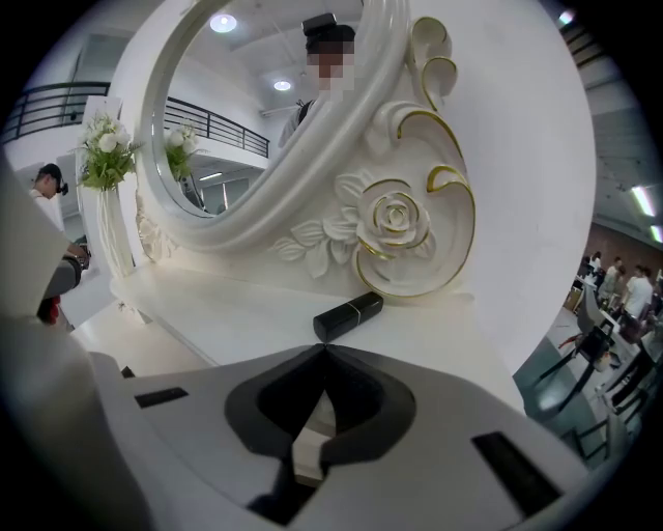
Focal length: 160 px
Question: Compute the depth of the black lipstick seen at (348, 315) in camera coordinates. Give it in inches.
Answer: 5.3 inches.

Question: Kindly provide the distance between the surface at (367, 210) and the surface at (453, 258). Give it in inches.
Answer: 3.8 inches.

Question: Is the surface at (372, 274) farther from the camera than the gilded rose seen at (397, 219)?
Answer: Yes.

Question: The surface at (453, 258) is how far from the camera, in inches?
Answer: 5.0 inches.

